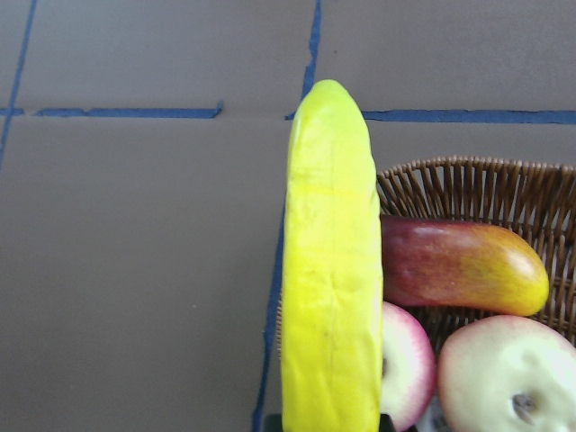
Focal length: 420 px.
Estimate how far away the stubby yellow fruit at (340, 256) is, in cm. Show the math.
True size ≈ 2.9 cm
Edges: (284, 256), (380, 256)
Size in the image = 380 - 284 = 96 px
Distance = focal length * true size / size in the image = 420 * 2.9 / 96 = 12.7 cm
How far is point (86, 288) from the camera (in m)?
0.434
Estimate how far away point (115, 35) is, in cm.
47.4
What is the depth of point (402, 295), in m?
0.264
